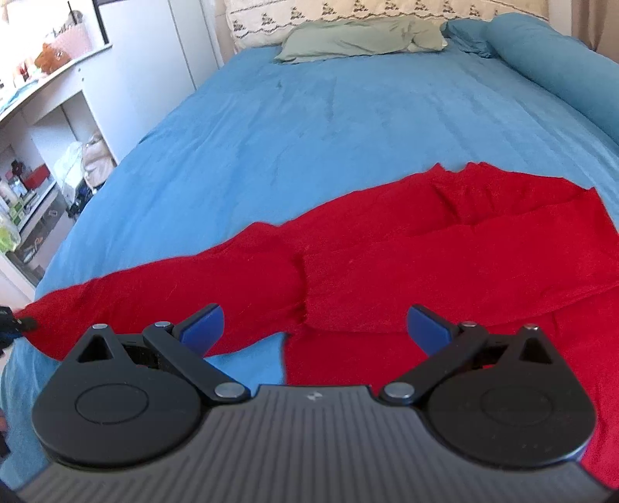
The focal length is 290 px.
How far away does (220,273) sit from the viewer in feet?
0.903

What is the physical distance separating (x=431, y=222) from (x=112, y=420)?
321 millimetres

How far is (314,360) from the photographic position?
0.216m

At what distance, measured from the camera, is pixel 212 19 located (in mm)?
1144

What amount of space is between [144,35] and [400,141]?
1097 mm

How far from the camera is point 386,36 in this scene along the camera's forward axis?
2.801ft

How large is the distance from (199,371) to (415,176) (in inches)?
14.47

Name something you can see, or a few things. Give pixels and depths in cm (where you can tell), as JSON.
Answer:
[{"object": "green pillow", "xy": [359, 39], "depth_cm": 88.5}, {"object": "red garment", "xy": [425, 247], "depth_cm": 27.9}, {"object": "blue bed cover", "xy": [329, 115], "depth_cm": 55.5}, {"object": "rolled blue blanket", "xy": [542, 50]}]

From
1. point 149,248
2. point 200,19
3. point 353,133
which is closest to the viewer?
point 149,248

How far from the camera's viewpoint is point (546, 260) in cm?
23.5

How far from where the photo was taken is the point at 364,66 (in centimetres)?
81.9

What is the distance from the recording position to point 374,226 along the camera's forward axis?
31.1 centimetres

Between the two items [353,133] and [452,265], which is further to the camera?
[353,133]

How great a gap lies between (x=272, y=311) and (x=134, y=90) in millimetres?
1022

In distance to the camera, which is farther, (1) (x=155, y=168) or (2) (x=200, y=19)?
(2) (x=200, y=19)

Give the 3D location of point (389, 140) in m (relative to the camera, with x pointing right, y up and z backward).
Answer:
(0.127, 0.181, -0.453)

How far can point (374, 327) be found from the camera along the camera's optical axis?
0.227 metres

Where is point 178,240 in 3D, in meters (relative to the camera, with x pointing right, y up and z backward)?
(-0.175, 0.009, -0.344)
